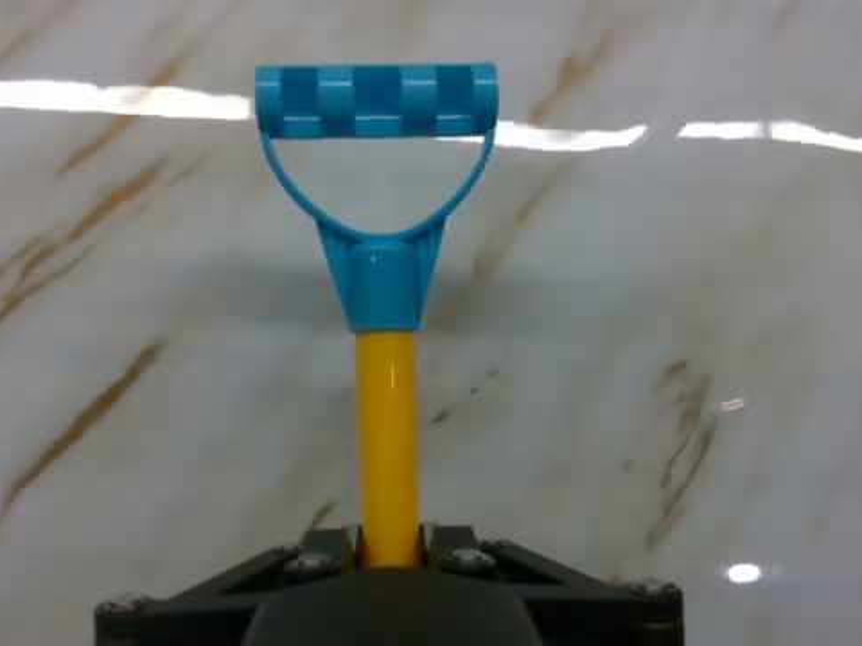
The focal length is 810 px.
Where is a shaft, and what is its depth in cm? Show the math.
Pixel: (385, 431)
Edge pixels: (360, 449), (417, 447)
Size in pixels = √((417 − 360)² + (449 − 447)²) = 57 px
Actual size ≈ 1.1 cm
Distance from the camera = focal length × actual size / size in pixels = 810 × 1.1 / 57 = 15.6 cm
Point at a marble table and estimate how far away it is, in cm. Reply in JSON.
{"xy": [94, 323], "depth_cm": 31.9}
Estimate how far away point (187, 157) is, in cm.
33.6
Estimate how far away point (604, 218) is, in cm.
33.3
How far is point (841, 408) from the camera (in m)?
0.32
